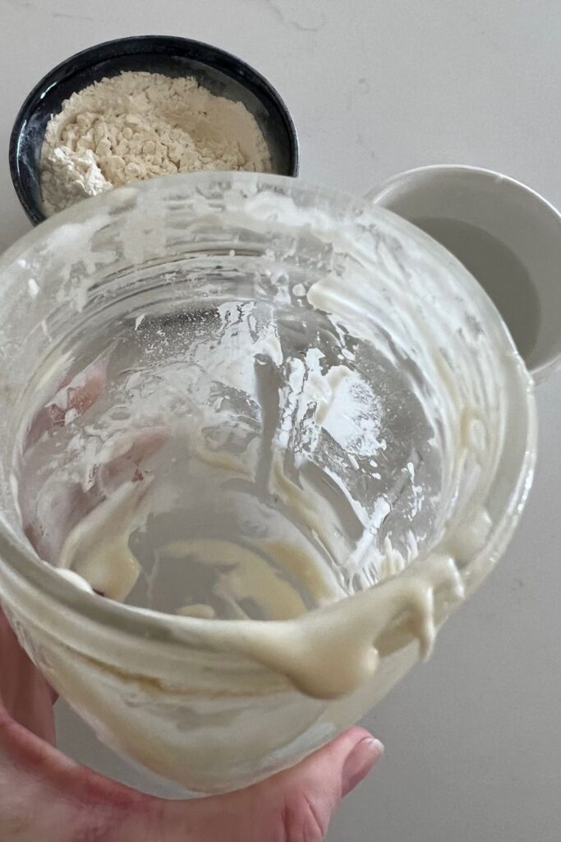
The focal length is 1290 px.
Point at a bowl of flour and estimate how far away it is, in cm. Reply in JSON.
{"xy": [145, 121], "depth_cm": 53.1}
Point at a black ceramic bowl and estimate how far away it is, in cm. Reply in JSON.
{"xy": [153, 61], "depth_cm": 53.3}
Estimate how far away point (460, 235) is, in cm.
53.5
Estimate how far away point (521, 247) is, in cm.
52.9
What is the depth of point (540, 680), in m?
0.463
